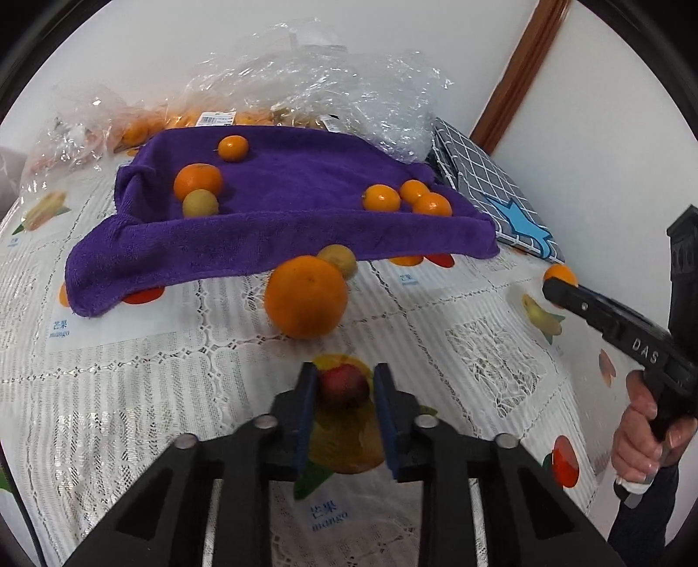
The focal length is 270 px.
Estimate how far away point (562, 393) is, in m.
0.174
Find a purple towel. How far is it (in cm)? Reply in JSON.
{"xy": [289, 201], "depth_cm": 21.9}
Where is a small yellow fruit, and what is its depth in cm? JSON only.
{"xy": [200, 203], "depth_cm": 15.2}
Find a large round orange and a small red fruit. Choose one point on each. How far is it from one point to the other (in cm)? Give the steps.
Large round orange: pixel (306, 296), depth ≈ 12.1 cm
Small red fruit: pixel (343, 384), depth ≈ 11.2 cm
Gap in the image plane ≈ 4.2 cm
Depth gap = 12.1 − 11.2 = 0.9 cm
Straight-line distance = √(gap in the image plane² + depth gap²) = √(4.2² + 0.9²) = 4.3 cm
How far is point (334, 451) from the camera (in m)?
0.106
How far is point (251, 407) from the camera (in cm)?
11.1
